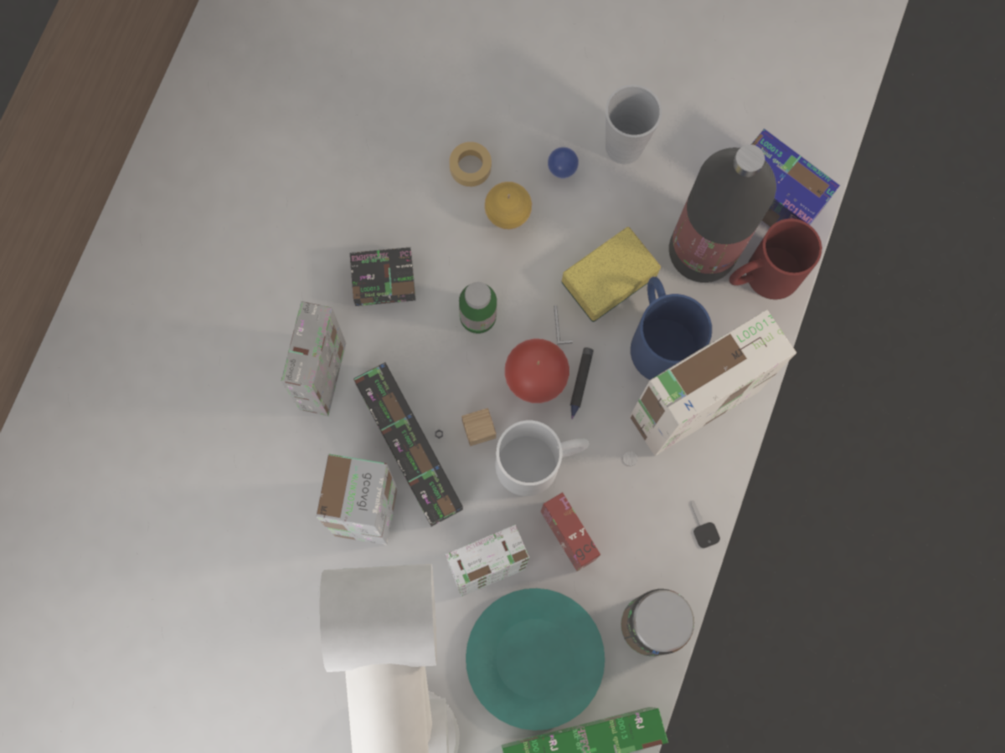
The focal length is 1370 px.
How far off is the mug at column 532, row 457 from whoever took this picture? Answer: roughly 1.68 m
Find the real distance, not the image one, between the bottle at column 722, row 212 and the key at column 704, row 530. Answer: roughly 0.40 m
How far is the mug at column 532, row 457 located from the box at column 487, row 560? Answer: roughly 0.22 m
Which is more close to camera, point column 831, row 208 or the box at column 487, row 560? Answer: the box at column 487, row 560
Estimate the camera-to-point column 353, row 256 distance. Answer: roughly 1.70 m
